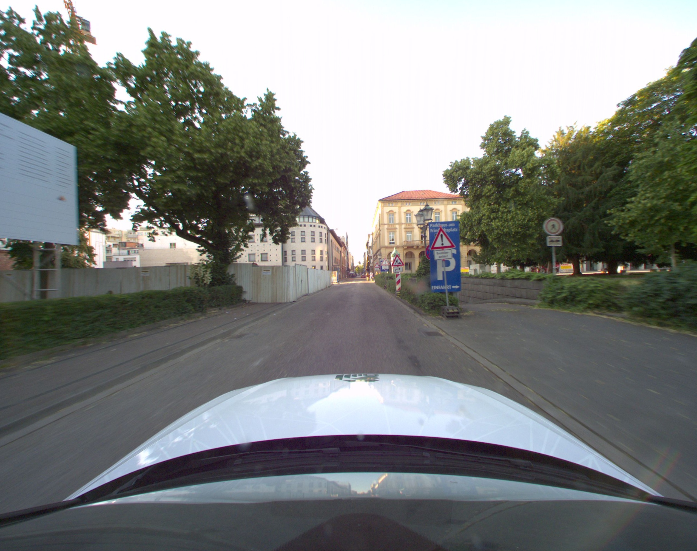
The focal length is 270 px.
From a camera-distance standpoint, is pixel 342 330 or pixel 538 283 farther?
pixel 538 283

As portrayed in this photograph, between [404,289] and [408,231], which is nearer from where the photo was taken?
[404,289]

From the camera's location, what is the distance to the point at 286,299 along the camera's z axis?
47.8ft

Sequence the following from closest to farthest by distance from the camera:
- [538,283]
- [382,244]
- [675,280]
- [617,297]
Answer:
[675,280] → [617,297] → [538,283] → [382,244]

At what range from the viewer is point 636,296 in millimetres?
6219

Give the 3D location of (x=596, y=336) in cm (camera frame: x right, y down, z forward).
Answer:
(495, 119, 522)

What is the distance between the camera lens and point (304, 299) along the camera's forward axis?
56.8ft

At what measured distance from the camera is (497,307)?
9871mm

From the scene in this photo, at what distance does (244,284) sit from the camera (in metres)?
14.6

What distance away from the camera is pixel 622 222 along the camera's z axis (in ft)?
53.3

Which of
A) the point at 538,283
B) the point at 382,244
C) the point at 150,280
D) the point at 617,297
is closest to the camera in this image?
the point at 617,297

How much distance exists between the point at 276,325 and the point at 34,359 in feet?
16.1

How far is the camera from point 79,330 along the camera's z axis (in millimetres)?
6038

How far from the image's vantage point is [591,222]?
23.4 meters

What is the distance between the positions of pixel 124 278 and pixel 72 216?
8.97 m

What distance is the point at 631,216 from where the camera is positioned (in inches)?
592

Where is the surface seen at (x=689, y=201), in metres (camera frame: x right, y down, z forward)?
(17.80, -3.79, 13.48)

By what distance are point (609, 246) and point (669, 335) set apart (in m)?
25.4

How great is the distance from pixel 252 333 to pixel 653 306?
9.82 meters

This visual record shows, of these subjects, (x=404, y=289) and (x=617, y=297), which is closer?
(x=617, y=297)

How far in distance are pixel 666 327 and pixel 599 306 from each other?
2.10m

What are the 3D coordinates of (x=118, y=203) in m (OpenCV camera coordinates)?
(-8.19, -2.53, 9.61)

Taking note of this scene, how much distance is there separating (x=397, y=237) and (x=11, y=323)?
57.6 metres
